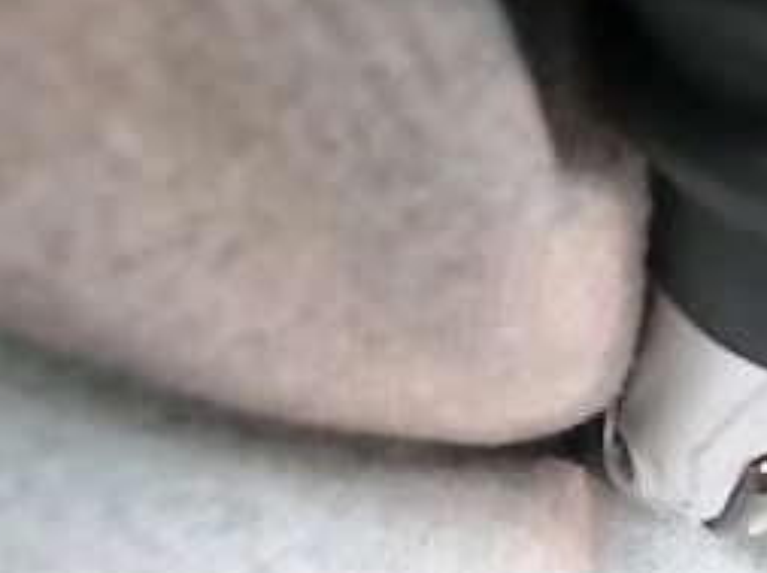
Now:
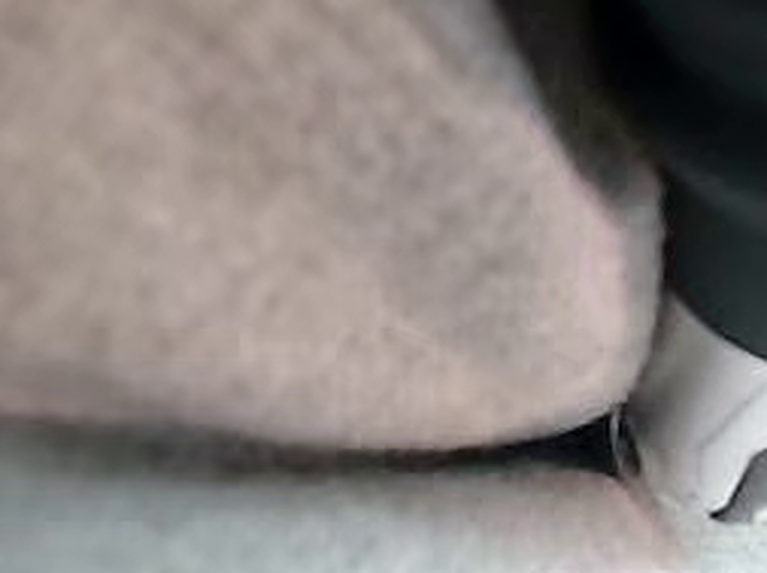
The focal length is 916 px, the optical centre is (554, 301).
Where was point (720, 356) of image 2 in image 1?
moved
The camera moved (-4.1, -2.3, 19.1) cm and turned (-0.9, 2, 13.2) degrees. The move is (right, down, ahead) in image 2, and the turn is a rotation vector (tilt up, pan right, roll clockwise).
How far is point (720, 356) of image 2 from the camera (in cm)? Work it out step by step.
In image 1: it moved, so can't triangulate
Depth ≈ 7.4 cm
